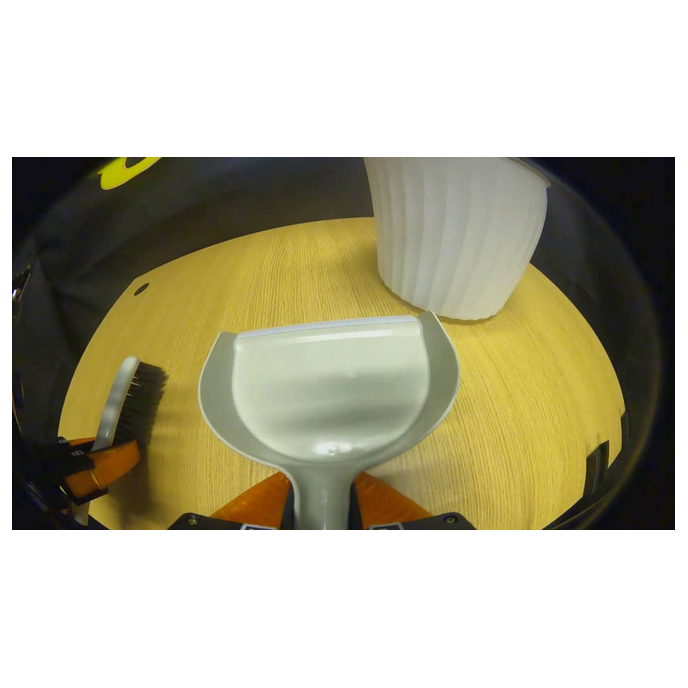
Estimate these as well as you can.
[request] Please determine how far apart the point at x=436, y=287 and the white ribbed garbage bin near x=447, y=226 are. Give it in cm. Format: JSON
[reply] {"result_cm": 8.1}
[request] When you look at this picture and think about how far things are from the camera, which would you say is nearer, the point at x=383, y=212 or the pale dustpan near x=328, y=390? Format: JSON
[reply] {"result": "pale dustpan near x=328, y=390"}
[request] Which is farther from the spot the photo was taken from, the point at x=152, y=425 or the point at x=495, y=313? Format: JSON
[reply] {"result": "point at x=495, y=313"}
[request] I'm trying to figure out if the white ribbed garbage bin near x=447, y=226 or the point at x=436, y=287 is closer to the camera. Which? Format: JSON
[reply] {"result": "white ribbed garbage bin near x=447, y=226"}
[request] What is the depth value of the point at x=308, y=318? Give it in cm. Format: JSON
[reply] {"result_cm": 26.3}
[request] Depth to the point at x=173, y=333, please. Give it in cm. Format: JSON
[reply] {"result_cm": 26.6}
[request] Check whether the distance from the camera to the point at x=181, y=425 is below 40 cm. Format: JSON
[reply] {"result": true}
